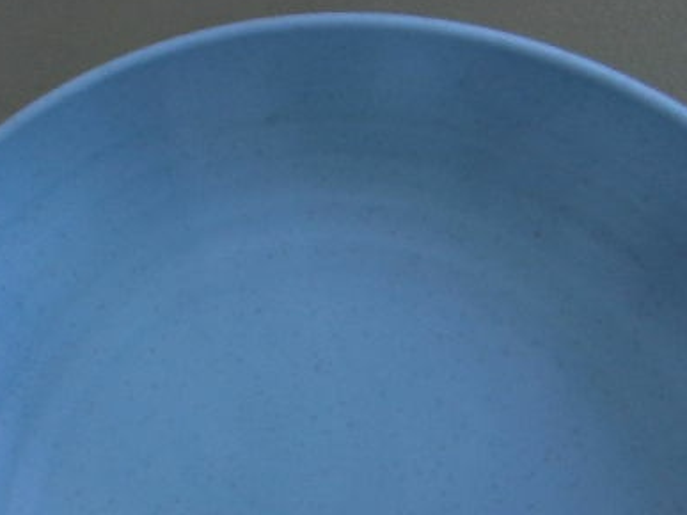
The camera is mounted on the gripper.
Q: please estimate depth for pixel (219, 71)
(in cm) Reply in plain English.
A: 16.3 cm.
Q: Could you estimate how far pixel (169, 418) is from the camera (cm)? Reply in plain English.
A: It's about 17.9 cm away.
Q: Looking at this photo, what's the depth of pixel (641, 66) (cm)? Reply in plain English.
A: The depth is 17.3 cm.
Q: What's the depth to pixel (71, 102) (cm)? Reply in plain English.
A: 16.1 cm or so.
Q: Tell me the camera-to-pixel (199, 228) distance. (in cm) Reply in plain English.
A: It's roughly 17.9 cm from the lens.
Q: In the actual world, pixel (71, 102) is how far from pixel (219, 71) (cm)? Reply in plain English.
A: 3.0 cm
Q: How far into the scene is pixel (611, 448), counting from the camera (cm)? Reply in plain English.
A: Depth: 16.9 cm.
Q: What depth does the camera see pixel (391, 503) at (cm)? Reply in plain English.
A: Close to 17.2 cm.
